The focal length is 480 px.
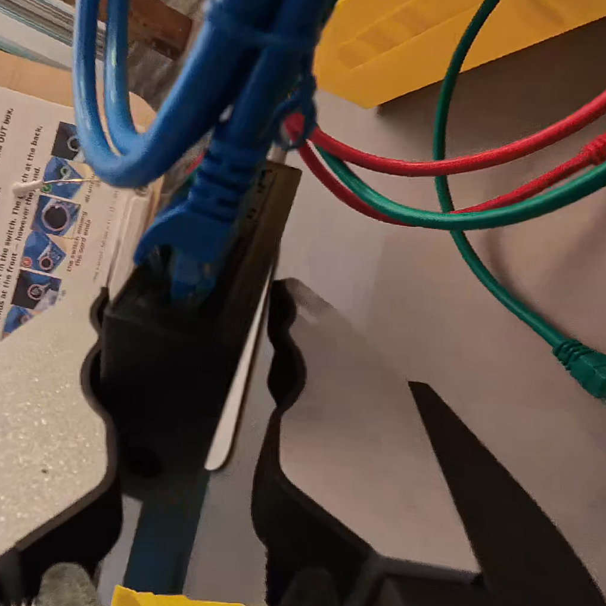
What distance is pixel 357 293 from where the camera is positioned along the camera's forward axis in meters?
0.352

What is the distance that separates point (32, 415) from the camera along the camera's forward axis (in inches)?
2.89

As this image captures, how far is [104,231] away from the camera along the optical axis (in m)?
0.330

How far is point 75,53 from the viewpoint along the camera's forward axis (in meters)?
0.095

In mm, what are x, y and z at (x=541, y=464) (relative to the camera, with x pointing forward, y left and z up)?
(244, -102, -74)

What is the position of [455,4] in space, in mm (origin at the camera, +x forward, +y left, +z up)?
(266, -69, 147)

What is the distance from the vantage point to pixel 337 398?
0.298ft

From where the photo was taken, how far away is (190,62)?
59mm

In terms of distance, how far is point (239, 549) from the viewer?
14.54 inches

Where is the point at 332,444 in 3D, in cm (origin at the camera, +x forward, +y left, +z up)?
(8.1, -0.4, -2.3)

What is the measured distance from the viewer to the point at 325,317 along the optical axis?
0.377 ft

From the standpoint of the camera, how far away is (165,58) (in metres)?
3.142
